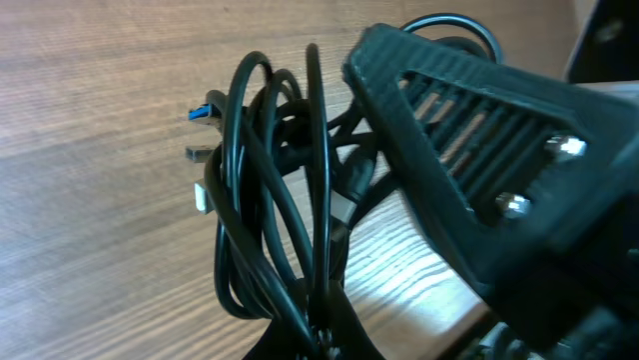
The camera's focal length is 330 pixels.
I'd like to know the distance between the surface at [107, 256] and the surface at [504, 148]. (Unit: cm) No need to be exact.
Roughly 25 centimetres

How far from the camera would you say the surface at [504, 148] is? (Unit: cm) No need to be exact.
Roughly 9 centimetres

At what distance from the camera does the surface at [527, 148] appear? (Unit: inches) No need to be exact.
Roughly 3 inches

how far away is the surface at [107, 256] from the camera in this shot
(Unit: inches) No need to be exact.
Roughly 9 inches

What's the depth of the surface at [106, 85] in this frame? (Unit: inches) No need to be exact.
Roughly 9 inches

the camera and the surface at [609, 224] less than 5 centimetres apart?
No

